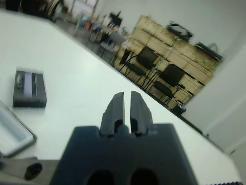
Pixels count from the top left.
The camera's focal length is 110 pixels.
depth to the lid located at column 29, row 88: 0.8 ft
the point at column 196, row 135 depth (from camera): 1.8 ft
the point at column 214, row 125 or the box located at column 13, row 133 in front: the box located at column 13, row 133
farther item, the point at column 230, row 135 vs the point at column 115, row 8: the point at column 115, row 8
farther target (the point at column 206, row 127, the point at column 124, row 25): the point at column 124, row 25
the point at column 208, row 10 distance from viewpoint: 7.9 ft
